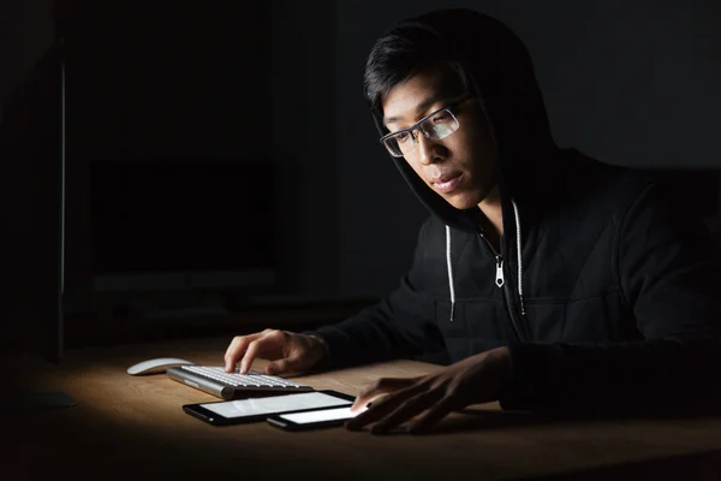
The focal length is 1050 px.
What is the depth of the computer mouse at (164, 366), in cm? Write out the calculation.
Edge pixels: (126, 371), (192, 362)
Physical size across the view ≈ 13.0 cm
Apparent size = √((192 - 126)² + (371 - 362)²) = 67 px
Depth = focal length · physical size / apparent size = 1050 · 13.0 / 67 = 203.7 cm
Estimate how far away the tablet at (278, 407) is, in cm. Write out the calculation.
Edge pixels: (192, 415), (354, 399)
Physical size across the view ≈ 25.4 cm
Apparent size = √((354 - 192)² + (415 - 399)²) = 163 px
Depth = focal length · physical size / apparent size = 1050 · 25.4 / 163 = 163.6 cm
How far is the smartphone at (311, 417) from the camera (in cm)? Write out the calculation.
Edge pixels: (266, 420), (368, 408)
Physical size across the view ≈ 14.9 cm
Apparent size = √((368 - 266)² + (420 - 408)²) = 103 px
Depth = focal length · physical size / apparent size = 1050 · 14.9 / 103 = 151.9 cm
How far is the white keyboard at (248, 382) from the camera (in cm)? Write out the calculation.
Edge pixels: (169, 368), (310, 391)
Physical size across the view ≈ 24.9 cm
Apparent size = √((310 - 169)² + (391 - 368)²) = 143 px
Depth = focal length · physical size / apparent size = 1050 · 24.9 / 143 = 182.8 cm
